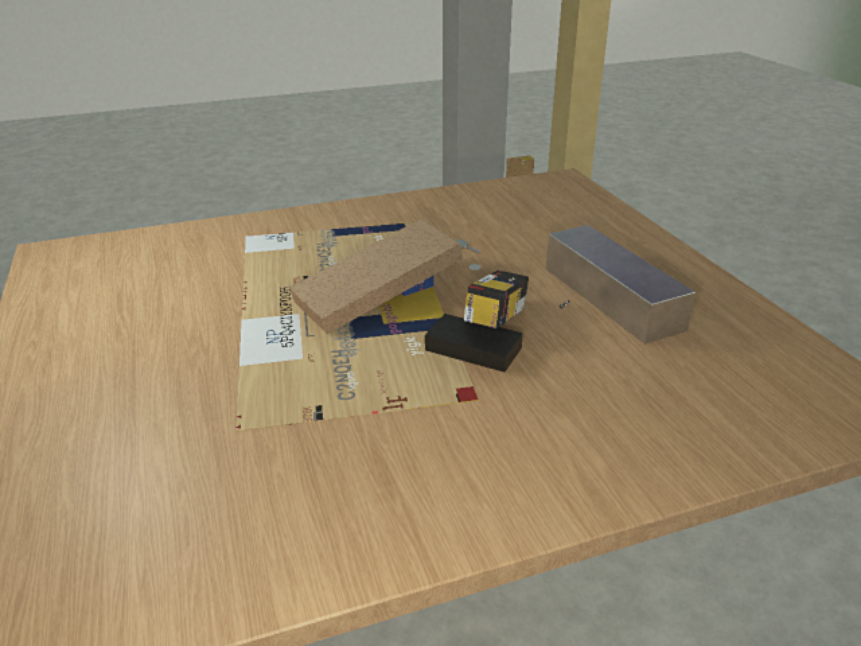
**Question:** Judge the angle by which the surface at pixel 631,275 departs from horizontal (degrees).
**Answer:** 0 degrees

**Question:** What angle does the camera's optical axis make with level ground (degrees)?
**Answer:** 32 degrees

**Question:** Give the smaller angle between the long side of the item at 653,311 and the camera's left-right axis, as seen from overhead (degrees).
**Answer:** 64 degrees

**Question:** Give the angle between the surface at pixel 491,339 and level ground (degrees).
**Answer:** 0 degrees

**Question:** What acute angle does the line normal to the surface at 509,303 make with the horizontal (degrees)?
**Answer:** 0 degrees

